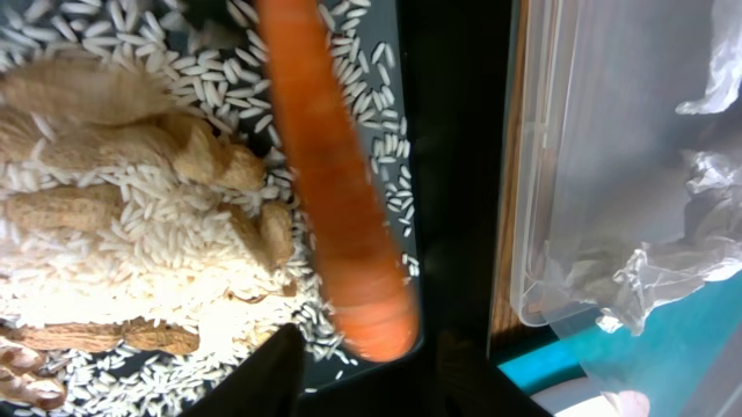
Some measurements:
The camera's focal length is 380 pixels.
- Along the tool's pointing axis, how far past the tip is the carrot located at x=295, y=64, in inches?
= 1.4
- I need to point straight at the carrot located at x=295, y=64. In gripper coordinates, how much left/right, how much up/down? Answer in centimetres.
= left by 2.0 and up by 6.3
